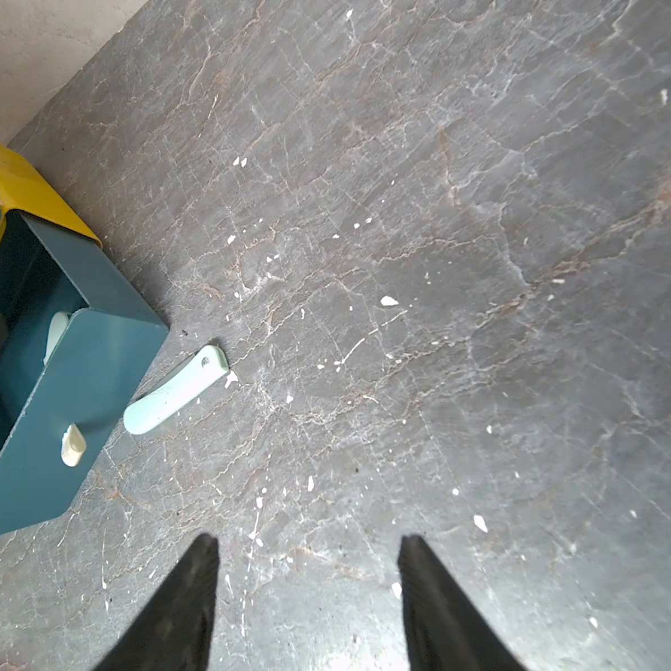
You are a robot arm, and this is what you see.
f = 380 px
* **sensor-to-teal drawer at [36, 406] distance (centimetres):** 23.5
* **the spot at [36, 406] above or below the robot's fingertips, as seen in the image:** above
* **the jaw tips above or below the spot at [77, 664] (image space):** above
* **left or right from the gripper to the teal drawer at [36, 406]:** left
